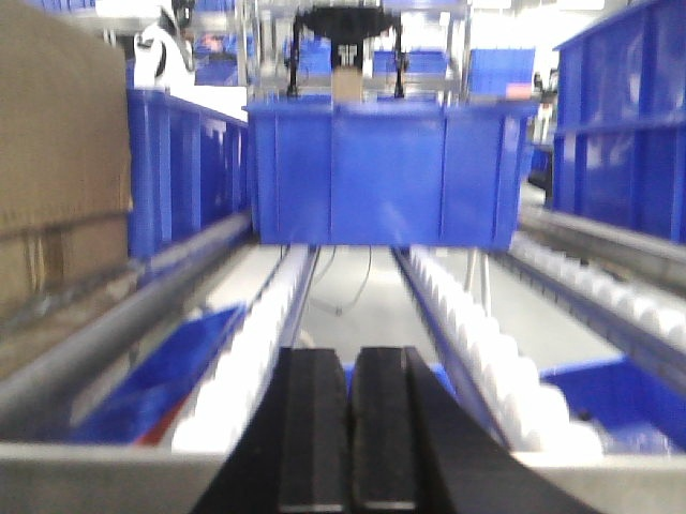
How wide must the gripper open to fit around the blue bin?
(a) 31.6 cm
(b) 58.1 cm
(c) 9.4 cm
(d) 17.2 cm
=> d
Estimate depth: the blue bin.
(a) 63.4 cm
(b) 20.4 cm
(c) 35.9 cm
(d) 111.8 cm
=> a
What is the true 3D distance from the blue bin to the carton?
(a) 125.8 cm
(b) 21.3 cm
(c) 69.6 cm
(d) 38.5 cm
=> d
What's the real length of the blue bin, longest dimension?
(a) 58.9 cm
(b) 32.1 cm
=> b
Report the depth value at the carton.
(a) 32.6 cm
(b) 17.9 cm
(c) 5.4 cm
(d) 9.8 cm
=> a
